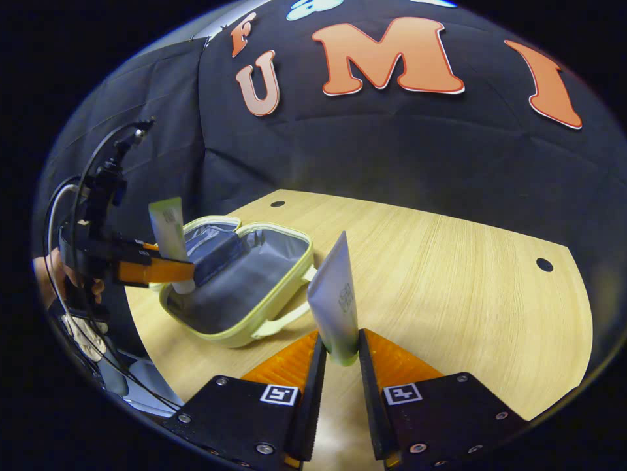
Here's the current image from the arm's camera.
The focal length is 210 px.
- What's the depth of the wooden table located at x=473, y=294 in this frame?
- Maybe 26.4 cm.
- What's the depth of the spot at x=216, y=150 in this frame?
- Maybe 90.1 cm.
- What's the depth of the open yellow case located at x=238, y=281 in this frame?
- Maybe 39.3 cm.
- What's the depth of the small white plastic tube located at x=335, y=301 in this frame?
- Maybe 9.2 cm.
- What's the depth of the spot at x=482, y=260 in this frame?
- Maybe 32.3 cm.
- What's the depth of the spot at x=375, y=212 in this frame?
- Maybe 56.5 cm.
